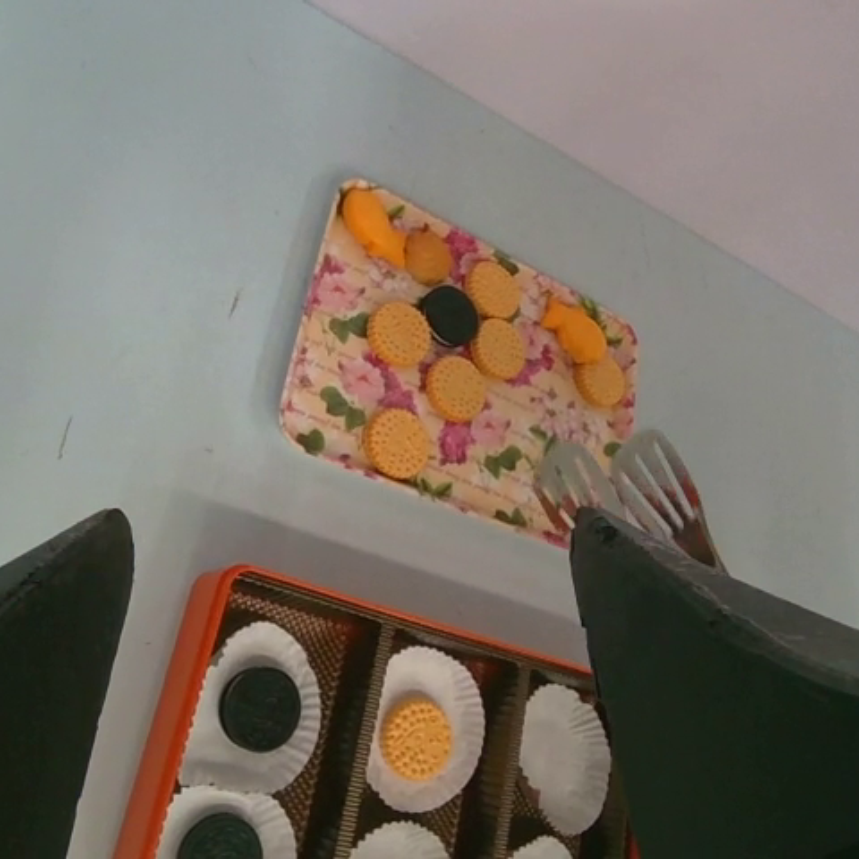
Question: If a spotlight sweeping sideways lit the black cookie at pixel [256, 705] first and then the orange cookie at pixel [451, 383], which way was it moving, right or left?
[1] left [2] right
Answer: 2

Question: If this picture were rotated 90 degrees counterclockwise, which of the orange cookie at pixel [451, 383] or the white paper liner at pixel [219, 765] would be further left?
[1] the orange cookie [2] the white paper liner
Answer: 1

Question: With columns numbered from the right edge, is the column shift that would bring the white paper liner to the centre positive or negative?
[1] positive [2] negative
Answer: 2

Question: Which word should go in the gap of 'in real life, the black cookie at pixel [256, 705] is ___ than the floral tray at pixel [346, 385]', bigger or smaller?
[1] bigger [2] smaller
Answer: 2

Question: Looking at this photo, which side of the orange cookie at pixel [451, 383] holds the white paper liner, right or left?
[1] left [2] right
Answer: 1

Question: To drag the black cookie at pixel [256, 705] away from the centre of the photo, which way should it be pulled, left or right?
[1] right [2] left
Answer: 2

